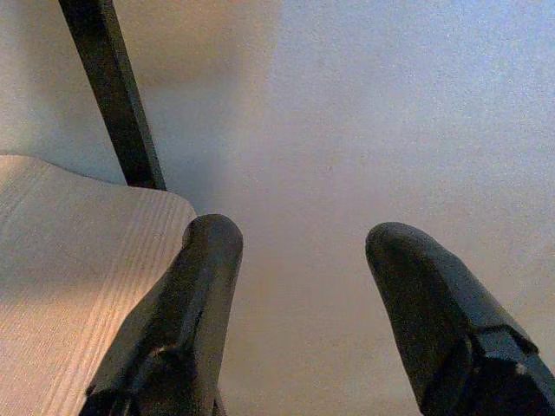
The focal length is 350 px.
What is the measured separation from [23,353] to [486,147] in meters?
0.331

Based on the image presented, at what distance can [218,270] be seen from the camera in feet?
0.251

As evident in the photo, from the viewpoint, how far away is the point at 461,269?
2.89 inches

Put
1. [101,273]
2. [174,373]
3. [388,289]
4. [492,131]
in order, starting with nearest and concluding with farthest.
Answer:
1. [174,373]
2. [388,289]
3. [101,273]
4. [492,131]

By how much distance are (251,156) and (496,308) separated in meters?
0.238

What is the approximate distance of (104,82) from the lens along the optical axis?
0.207 metres

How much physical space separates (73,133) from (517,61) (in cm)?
31.8

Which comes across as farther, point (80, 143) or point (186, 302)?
point (80, 143)

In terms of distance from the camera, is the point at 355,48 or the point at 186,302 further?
the point at 355,48

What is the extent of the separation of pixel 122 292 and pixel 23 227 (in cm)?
8.1

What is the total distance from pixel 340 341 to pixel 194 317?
45.5 centimetres

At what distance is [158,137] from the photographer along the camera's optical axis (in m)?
0.269

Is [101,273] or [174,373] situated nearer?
[174,373]

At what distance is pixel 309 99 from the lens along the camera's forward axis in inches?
10.04

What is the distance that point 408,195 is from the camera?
321mm

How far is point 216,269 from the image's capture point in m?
0.075

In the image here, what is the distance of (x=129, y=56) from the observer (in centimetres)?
22.7

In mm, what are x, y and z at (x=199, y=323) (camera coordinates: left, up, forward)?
(14, -21, 63)

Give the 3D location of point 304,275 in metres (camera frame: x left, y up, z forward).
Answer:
(-0.026, -0.074, 0.384)

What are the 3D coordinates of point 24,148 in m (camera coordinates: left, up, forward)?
(0.190, 0.044, 0.262)

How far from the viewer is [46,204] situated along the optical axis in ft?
0.710

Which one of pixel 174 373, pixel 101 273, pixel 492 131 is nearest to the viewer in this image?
pixel 174 373

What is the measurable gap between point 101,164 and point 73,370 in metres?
0.171
